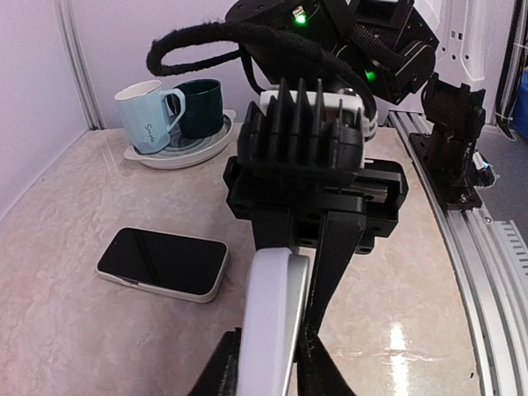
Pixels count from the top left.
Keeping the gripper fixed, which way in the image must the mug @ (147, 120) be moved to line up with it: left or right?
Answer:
right
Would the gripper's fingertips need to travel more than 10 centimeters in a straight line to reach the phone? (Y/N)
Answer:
Y
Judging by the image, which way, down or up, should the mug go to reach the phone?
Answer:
down
